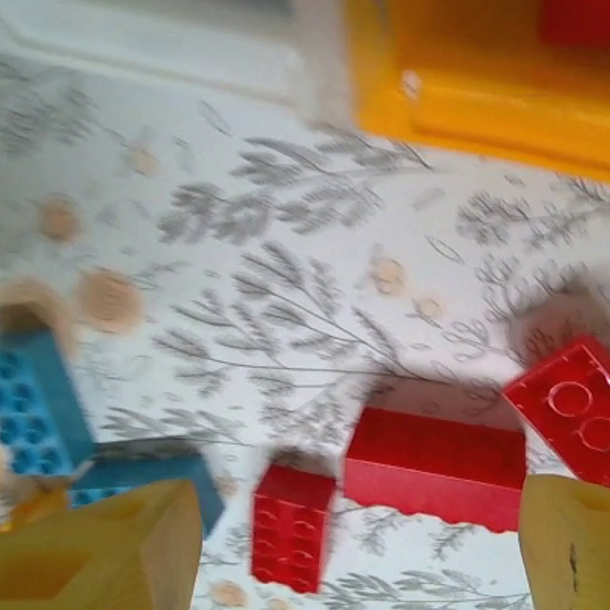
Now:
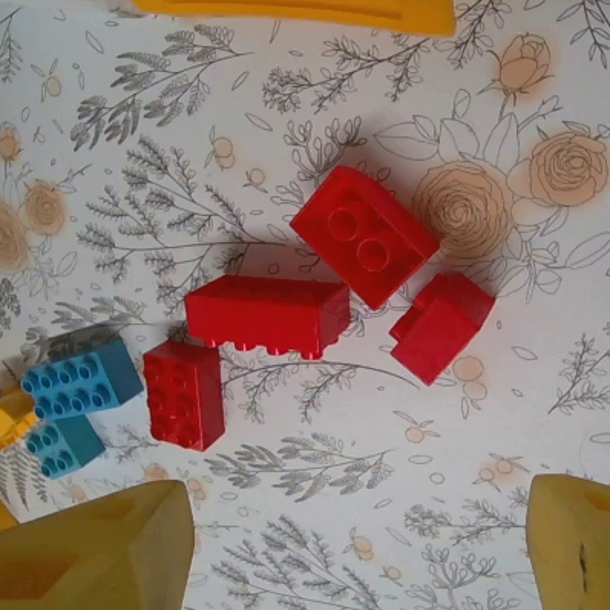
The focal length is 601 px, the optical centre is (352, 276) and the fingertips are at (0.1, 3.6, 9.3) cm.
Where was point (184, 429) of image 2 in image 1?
[297, 573]
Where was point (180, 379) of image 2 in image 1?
[304, 525]
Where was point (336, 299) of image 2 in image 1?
[524, 460]
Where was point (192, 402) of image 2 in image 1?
[314, 548]
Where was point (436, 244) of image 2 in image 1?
out of view
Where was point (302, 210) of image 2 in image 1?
[517, 375]
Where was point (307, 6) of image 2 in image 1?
out of view
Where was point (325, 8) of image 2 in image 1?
out of view
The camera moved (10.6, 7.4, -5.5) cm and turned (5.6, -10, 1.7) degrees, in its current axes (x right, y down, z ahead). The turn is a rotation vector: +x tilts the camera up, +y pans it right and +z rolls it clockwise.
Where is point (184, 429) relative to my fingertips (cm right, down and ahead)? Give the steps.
Match in image 1: (297, 573)
Lens distortion: small
Corrected for the turn = (297, 573) rotated by (-5.6, 10, -1.7) degrees = (412, 650)
Parallax in x = 412 - 184 = 228 px
Pixels from centre = 412 - 352 = 60 px
Depth = (focal length * move right - pixels from centre * move ahead) / parallax = (601 * 10.6 - 60 * (-5.5)) / 228 = (6370.6 - (-330)) / 228 = 6700.6 / 228 = 29.4 cm
Right of the camera = (x - centre x) * depth / focal length = (184 - 352) * 29.4 / 601 = -8.2 cm
Down from the camera = (y - centre y) * depth / focal length = (429 - 276) * 29.4 / 601 = 7.5 cm
From the fingertips = (right, down, depth) - fingertips = (-8.2, 7.5, 29.4) - (0.1, 3.6, 9.3) = (-8.3, 3.9, 20.1) cm
Would closing now pinch that exact spot? no
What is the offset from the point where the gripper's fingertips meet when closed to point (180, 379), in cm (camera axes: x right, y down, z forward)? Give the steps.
Match in image 1: (304, 525)
Lens distortion: small
Corrected for the turn = (304, 525) rotated by (-5.6, 10, -1.7) degrees = (418, 598)
Parallax in x = 418 - 180 = 238 px
Pixels from centre = 418 - 352 = 66 px
Depth = (focal length * move right - pixels from centre * move ahead) / parallax = (601 * 10.6 - 66 * (-5.5)) / 238 = (6370.6 - (-363)) / 238 = 6733.6 / 238 = 28.3 cm
Right of the camera = (x - centre x) * depth / focal length = (180 - 352) * 28.3 / 601 = -8.1 cm
Down from the camera = (y - centre y) * depth / focal length = (379 - 276) * 28.3 / 601 = 4.9 cm
From the fingertips = (right, down, depth) - fingertips = (-8.1, 4.9, 28.3) - (0.1, 3.6, 9.3) = (-8.2, 1.3, 19.0) cm
Would closing now pinch that exact spot? no
